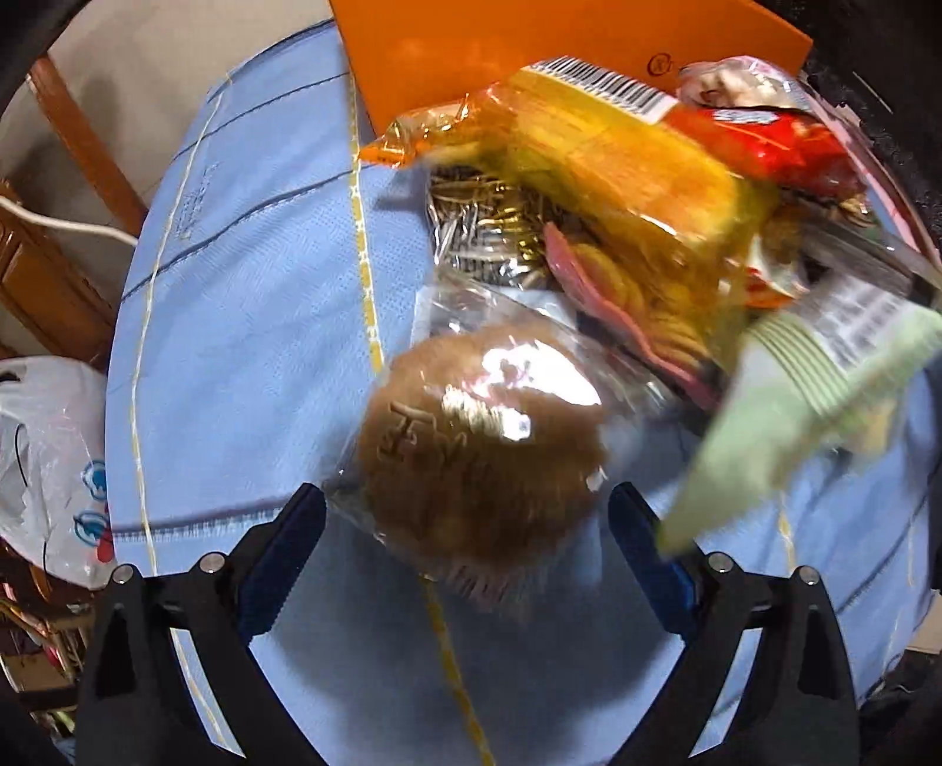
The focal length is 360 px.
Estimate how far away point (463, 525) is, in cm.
9.7
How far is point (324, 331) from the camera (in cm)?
14.5
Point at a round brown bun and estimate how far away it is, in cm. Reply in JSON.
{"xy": [482, 456], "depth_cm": 9.7}
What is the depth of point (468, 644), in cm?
11.1
